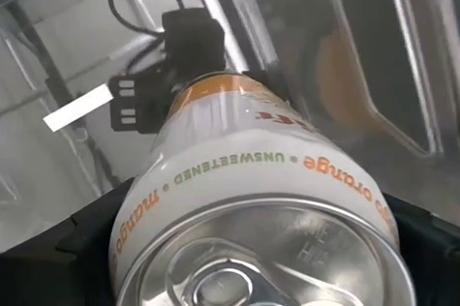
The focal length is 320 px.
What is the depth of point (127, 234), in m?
0.068
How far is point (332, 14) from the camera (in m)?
0.174
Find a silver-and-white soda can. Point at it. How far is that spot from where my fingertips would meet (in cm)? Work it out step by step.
Where the fingertips would meet: pixel (240, 188), depth ~ 10.9 cm
Silver-and-white soda can: pixel (254, 225), depth ~ 6.3 cm
Forward = object depth - fingertip depth = 6.3 - 10.9 = -4.6 cm
Right of the fingertips ~ -0.2 cm
Down from the fingertips ~ 0.0 cm
Total distance = sqrt(forward**2 + right**2 + down**2) = sqrt((-4.6)**2 + (-0.2)**2 + 0.0**2) = 4.6 cm
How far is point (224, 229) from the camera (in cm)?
6.4
